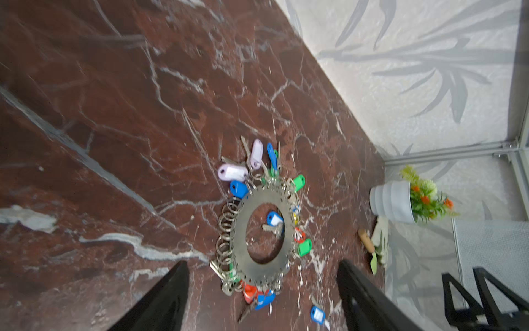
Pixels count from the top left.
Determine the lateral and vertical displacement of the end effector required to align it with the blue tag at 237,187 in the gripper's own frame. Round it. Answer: In gripper coordinates, pointing the fingers straight at the blue tag at 237,187 calls for a shift of 3 centimeters to the left and 6 centimeters down.
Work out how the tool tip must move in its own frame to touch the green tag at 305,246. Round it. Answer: It's 9 centimeters to the right, 21 centimeters down and 20 centimeters forward.
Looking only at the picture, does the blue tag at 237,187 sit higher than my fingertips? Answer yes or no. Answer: Yes.
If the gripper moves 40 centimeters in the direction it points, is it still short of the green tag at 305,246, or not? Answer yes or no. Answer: no
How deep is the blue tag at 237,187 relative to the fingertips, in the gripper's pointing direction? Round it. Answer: Estimated 16 centimeters.
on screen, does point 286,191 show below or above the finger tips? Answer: Point 286,191 appears above the finger tips in the image.
